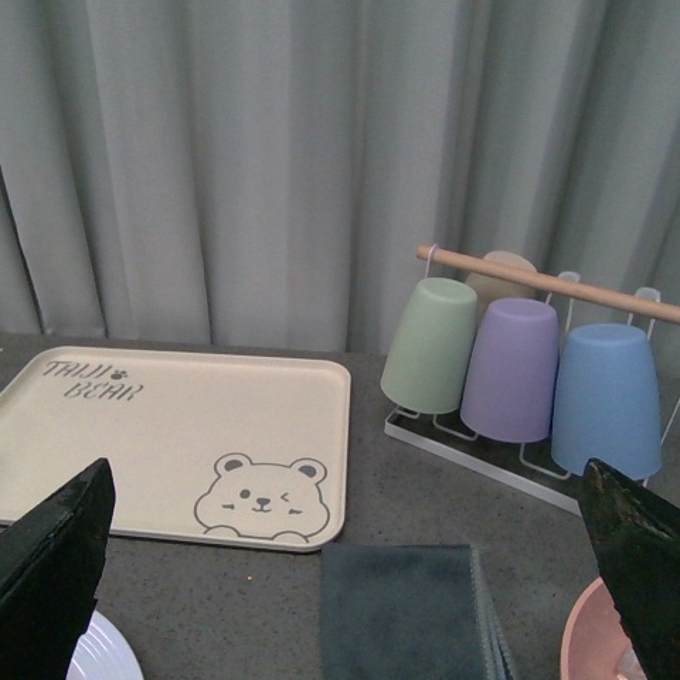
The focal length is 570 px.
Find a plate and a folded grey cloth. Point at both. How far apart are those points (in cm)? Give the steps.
Plate: pixel (98, 656), depth ≈ 34.0 cm
Folded grey cloth: pixel (403, 611), depth ≈ 38.5 cm
Difference in the image plane ≈ 19.4 cm
Depth difference = 38.5 − 34.0 = 4.5 cm
Total distance = √(difference in the image plane² + depth difference²) = √(19.4² + 4.5²) = 19.9 cm
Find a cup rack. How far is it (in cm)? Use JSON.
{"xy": [584, 291], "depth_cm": 45.8}
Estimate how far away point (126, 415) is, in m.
0.60
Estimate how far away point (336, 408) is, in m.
0.60
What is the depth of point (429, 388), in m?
0.50
